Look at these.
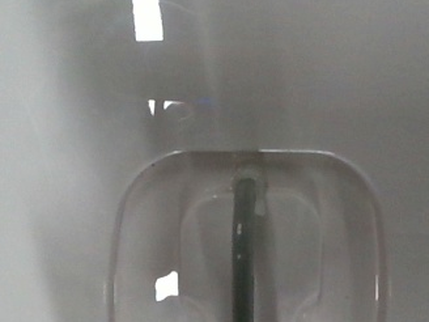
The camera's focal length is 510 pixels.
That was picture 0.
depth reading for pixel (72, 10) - 178 millimeters
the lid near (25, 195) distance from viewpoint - 185 millimeters
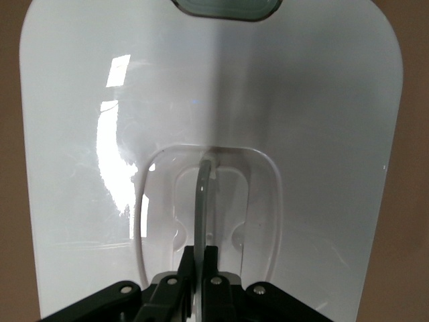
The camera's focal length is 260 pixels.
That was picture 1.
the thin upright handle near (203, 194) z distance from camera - 178 millimeters
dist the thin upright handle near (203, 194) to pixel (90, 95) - 104 millimeters
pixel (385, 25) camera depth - 178 millimeters
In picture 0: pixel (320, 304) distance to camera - 194 millimeters
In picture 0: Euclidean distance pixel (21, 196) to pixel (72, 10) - 66 millimeters
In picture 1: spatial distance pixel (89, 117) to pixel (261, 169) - 132 millimeters
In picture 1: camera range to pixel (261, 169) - 199 millimeters
